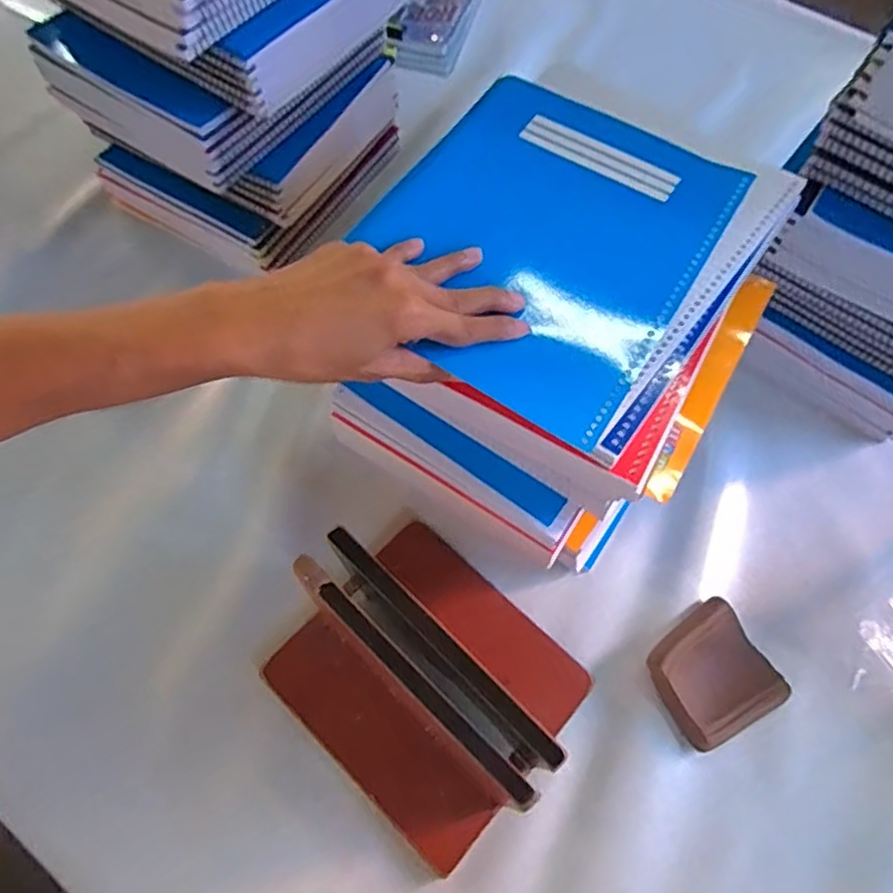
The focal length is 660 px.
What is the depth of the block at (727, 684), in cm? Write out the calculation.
Endpoints: (674, 626), (748, 726)
True span ≈ 9.7 cm
Span in the image = √((748 - 674)² + (726 - 626)²) = 124 px
Depth = focal length × true span / span in the image = 660 × 9.7 / 124 = 51.6 cm
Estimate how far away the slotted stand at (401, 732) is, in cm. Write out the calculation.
Endpoints: (314, 613), (505, 804)
True span ≈ 18.7 cm
Span in the image = √((505 - 314)² + (804 - 613)²) = 270 px
Depth = focal length × true span / span in the image = 660 × 18.7 / 270 = 45.7 cm
